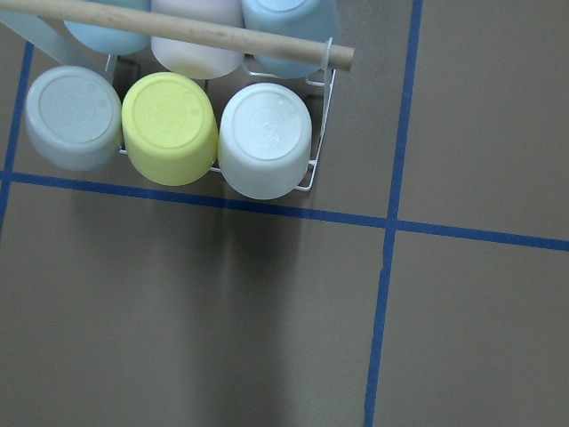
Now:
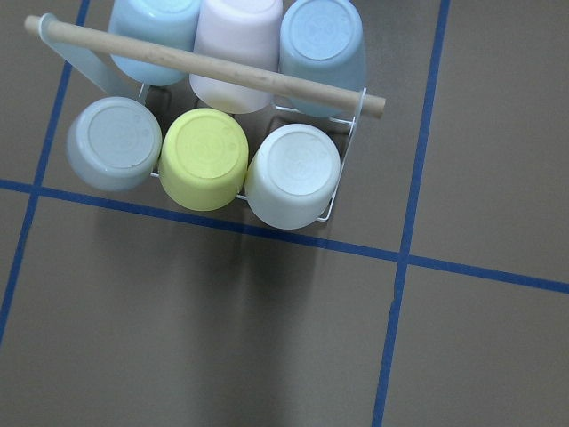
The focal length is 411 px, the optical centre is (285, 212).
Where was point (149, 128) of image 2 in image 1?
[106, 98]
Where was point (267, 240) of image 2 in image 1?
[249, 214]
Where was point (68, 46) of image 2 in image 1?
[13, 15]
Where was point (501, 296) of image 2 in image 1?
[495, 258]
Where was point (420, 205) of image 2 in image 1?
[407, 167]
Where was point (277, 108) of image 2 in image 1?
[252, 73]
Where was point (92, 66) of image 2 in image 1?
[45, 37]
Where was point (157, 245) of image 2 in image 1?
[136, 226]
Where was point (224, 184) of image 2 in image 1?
[189, 153]
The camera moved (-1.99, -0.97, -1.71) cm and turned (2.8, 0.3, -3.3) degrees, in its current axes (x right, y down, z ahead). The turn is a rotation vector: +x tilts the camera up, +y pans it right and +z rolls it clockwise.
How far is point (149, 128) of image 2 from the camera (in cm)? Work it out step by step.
Match in image 1: (106, 98)
Lens distortion: small
With the camera's turn undone = (106, 98) rotated by (-2.8, -0.3, 3.3) degrees = (112, 109)
Shift in x = 112 - 149 = -37 px
Pixels from centre = 112 - 285 = -173 px
Depth = (focal length * move right - pixels from centre * move ahead) / shift = (411 * (-1.99) - (-173) * (-1.71)) / (-37) = (-817.89 - 295.83) / (-37) = -1113.72 / (-37) = 30.1 cm
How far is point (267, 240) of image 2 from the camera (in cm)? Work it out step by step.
Match in image 1: (249, 214)
Lens distortion: small
With the camera's turn undone = (249, 214) rotated by (-2.8, -0.3, 3.3) degrees = (246, 232)
Shift in x = 246 - 267 = -21 px
Pixels from centre = 246 - 285 = -39 px
Depth = (focal length * move right - pixels from centre * move ahead) / shift = (411 * (-1.99) - (-39) * (-1.71)) / (-21) = (-817.89 - 66.69) / (-21) = -884.58 / (-21) = 42.1 cm
